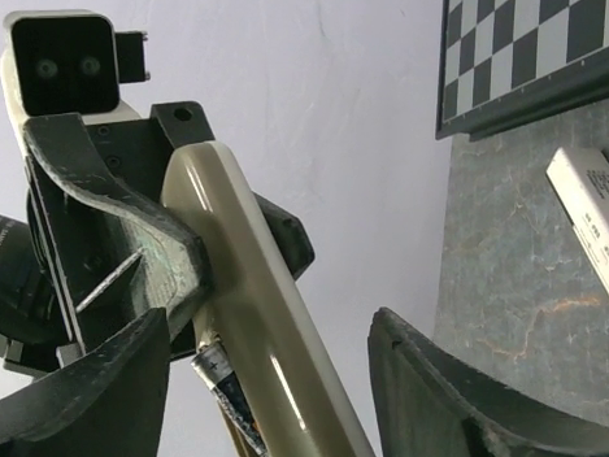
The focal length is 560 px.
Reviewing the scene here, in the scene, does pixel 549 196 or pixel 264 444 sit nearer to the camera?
pixel 264 444

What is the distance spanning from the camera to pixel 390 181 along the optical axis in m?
0.722

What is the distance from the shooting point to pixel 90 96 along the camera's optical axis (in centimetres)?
24.7

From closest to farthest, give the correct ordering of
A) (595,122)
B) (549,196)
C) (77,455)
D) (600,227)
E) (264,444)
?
(77,455), (264,444), (600,227), (595,122), (549,196)

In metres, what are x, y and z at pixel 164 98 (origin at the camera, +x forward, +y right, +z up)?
(0.680, -0.171, 0.158)

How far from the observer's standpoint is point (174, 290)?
0.144 m

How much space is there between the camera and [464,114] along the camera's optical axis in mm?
513

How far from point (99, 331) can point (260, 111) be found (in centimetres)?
53.7

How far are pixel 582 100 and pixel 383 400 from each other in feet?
1.072

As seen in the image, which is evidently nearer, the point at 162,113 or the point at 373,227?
the point at 162,113

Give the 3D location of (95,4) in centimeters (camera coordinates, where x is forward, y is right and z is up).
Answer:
(65.9, -24.7, 26.4)

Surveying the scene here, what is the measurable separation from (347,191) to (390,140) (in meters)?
0.082

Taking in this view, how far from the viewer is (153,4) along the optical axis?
2.188 ft

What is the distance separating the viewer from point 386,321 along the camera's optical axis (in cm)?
13.2

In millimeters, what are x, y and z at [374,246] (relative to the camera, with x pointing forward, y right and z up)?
(730, 89, -23)

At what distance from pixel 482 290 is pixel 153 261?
0.443 meters

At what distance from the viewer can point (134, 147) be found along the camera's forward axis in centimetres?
23.1

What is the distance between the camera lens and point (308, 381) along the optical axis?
129 millimetres

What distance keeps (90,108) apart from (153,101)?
17.67 inches

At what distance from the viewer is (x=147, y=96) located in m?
0.678

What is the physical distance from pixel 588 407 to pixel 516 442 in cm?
35.7

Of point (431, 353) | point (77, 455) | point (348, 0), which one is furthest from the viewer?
point (348, 0)

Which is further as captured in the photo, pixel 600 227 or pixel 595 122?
pixel 595 122
